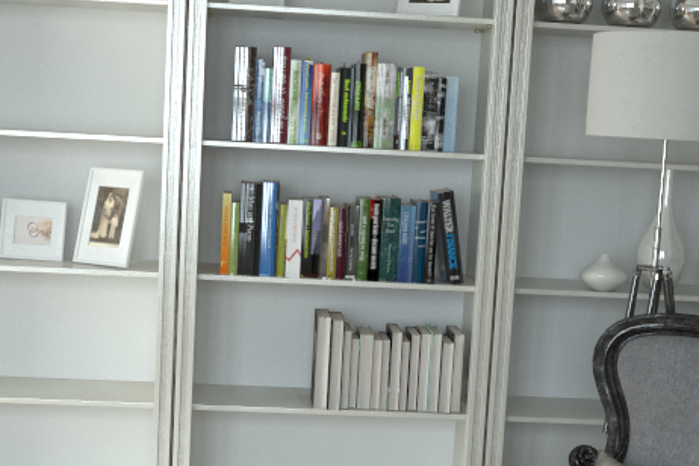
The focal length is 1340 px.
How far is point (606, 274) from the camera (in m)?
4.176
